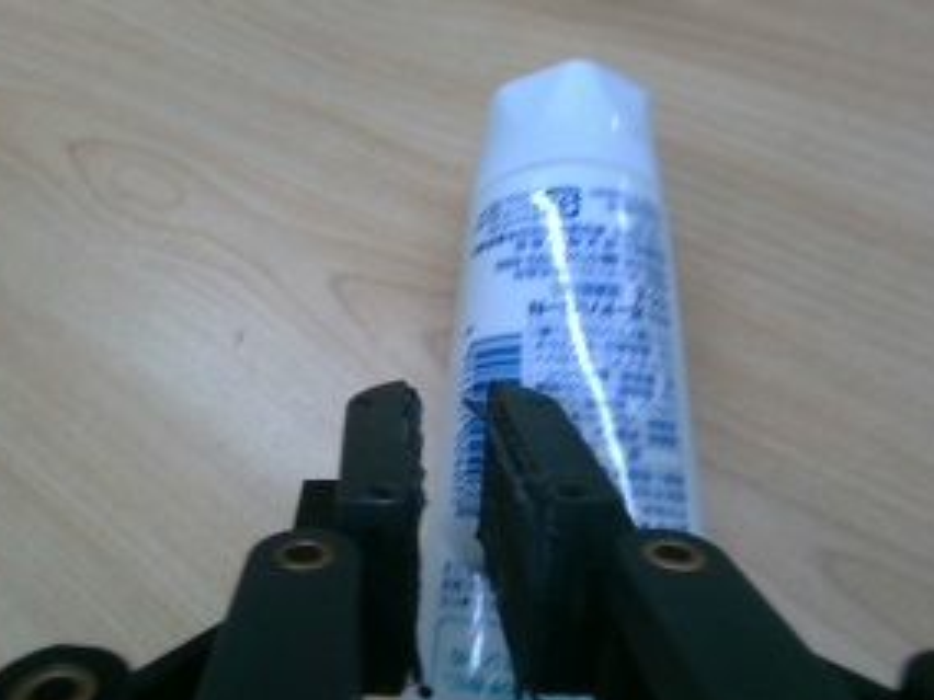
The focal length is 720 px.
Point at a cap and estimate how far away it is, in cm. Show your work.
Pixel: (570, 113)
Edge pixels: (489, 126), (647, 120)
Size in the image = √((647 − 489)² + (126 − 120)²) = 158 px
True size ≈ 3.2 cm
Depth = focal length × true size ÷ size in the image = 720 × 3.2 ÷ 158 = 14.6 cm
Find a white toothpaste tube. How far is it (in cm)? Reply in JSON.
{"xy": [570, 300], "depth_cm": 12.3}
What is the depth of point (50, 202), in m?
0.200
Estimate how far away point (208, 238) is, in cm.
18.6
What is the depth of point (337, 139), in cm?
19.5
